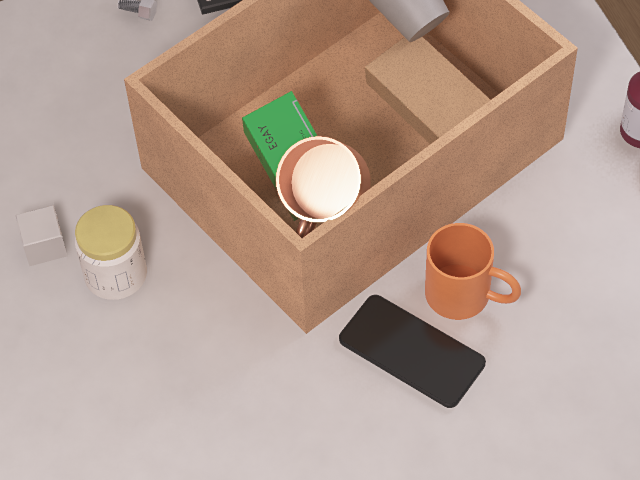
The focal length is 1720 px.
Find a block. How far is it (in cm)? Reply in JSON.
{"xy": [41, 235], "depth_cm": 192.4}
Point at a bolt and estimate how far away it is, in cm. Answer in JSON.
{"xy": [140, 8], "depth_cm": 212.9}
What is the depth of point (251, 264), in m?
1.91
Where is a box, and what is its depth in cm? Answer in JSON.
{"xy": [423, 87], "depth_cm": 196.2}
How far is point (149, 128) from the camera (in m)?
1.91
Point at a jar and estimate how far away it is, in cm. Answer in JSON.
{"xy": [110, 252], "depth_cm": 184.8}
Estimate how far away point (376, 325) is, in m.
1.89
